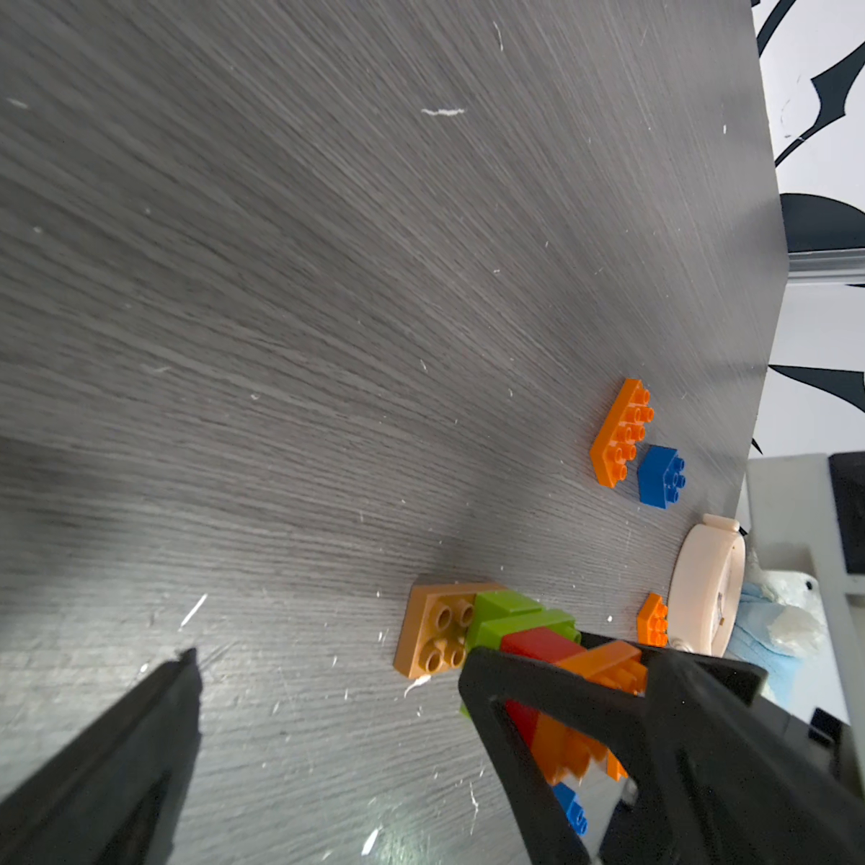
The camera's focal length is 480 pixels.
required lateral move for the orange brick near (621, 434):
Right.
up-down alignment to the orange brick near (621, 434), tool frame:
Down: 59 millimeters.
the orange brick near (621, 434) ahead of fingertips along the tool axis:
206 millimeters.
